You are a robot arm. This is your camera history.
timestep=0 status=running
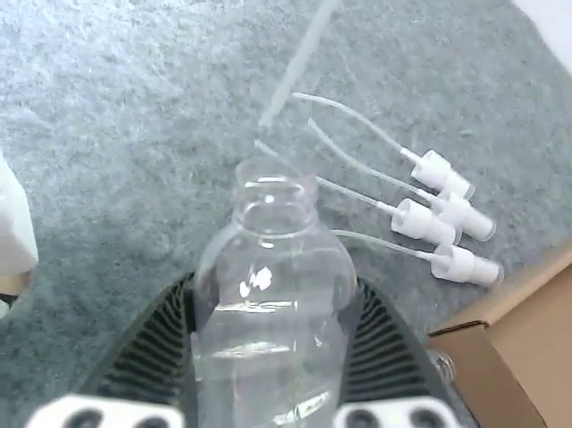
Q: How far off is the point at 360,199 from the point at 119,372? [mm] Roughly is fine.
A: roughly 201 mm
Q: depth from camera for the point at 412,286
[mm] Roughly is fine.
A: roughly 251 mm
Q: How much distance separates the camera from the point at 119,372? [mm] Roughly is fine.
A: roughly 84 mm
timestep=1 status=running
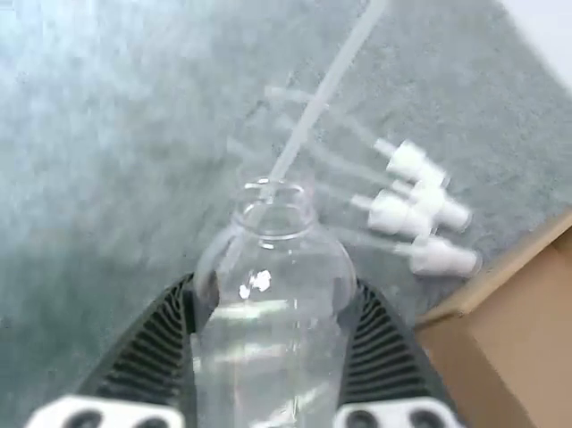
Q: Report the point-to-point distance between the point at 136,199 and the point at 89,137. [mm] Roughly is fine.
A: roughly 49 mm
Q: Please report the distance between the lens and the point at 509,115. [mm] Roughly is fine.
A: roughly 339 mm
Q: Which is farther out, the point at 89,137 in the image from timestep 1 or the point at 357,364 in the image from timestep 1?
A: the point at 89,137 in the image from timestep 1
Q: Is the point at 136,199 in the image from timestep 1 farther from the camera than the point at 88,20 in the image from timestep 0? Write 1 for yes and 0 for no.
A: 0
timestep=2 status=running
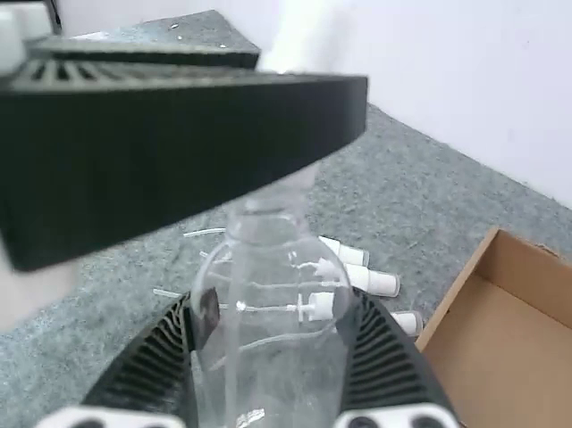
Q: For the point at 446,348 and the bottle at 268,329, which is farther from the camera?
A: the point at 446,348
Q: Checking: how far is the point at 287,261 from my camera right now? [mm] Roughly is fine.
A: roughly 103 mm
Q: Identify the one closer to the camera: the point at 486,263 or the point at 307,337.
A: the point at 307,337
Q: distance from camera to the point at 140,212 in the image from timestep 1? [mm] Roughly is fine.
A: roughly 227 mm
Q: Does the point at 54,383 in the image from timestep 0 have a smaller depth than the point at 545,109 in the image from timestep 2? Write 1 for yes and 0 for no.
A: 1
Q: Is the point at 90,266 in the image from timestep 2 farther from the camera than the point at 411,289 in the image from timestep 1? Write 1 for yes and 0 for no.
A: 1
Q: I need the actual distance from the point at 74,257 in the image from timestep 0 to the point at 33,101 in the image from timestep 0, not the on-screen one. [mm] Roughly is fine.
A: roughly 100 mm
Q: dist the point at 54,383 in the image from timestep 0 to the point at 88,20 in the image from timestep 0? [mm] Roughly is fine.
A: roughly 222 mm
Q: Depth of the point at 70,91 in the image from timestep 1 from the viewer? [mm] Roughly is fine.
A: roughly 247 mm
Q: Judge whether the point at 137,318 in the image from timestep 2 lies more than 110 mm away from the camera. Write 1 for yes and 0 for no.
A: 1
